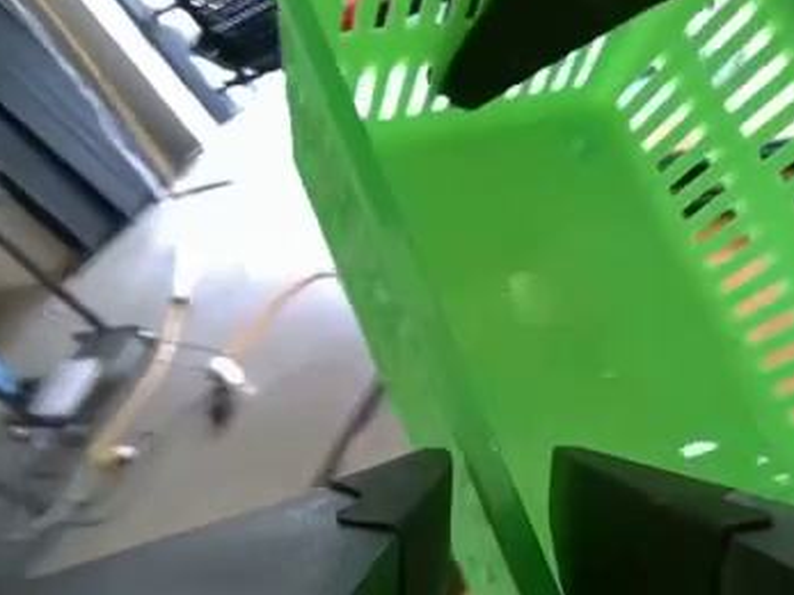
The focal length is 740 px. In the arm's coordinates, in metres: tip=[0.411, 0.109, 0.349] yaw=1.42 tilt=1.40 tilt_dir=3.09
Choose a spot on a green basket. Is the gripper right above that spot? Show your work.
Green basket: at (664, 273)
Where the gripper would land: (502, 486)
Gap right in the picture ≈ 0.042 m
Gap up in the picture ≈ 0.128 m
Picture right, in the arm's axes = (cos(yaw), sin(yaw)) = (cos(1.42), sin(1.42)) = (0.150, 0.989)
Picture up, in the arm's axes = (-sin(yaw), cos(yaw)) = (-0.989, 0.150)
Move = gap right × picture right + gap up × picture up = 0.042 × (0.150, 0.989) + 0.128 × (-0.989, 0.150) = (-0.120, 0.061) m
New position = tip + move = (0.411, 0.109) + (-0.120, 0.061) = (0.291, 0.170) m
Distance to move = √((-0.120)² + 0.061²) = 0.135 m
Lined up (within 0.02 m)? 0.135 ≥ 0.02, so no
